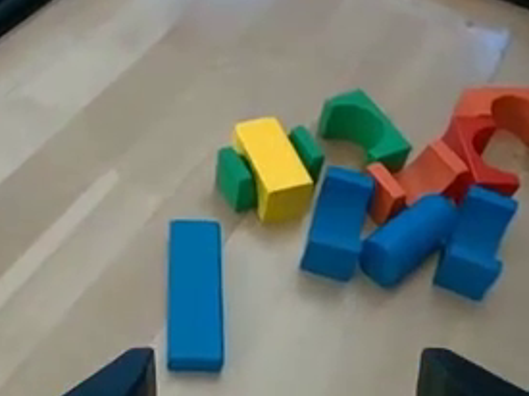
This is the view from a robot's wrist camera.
<question>Would the robot find the blue bar too wide for its fingers, which open to 1.5 cm? Answer yes or no.</question>
<answer>Yes</answer>
<question>I'm trying to figure out the layout here. Is the orange arch on the left or the right of the yellow block at <268, 170> in the photo?</question>
<answer>right</answer>
<question>In the camera view, which way is the orange arch from the blue bar: left or right?</question>
<answer>right</answer>
<question>If someone slid the blue bar over to the orange arch, would it travel up or down in the frame?</question>
<answer>up</answer>
<question>Up or down in the image: which way must the yellow block at <268, 170> move to reach the blue bar?</question>
<answer>down</answer>
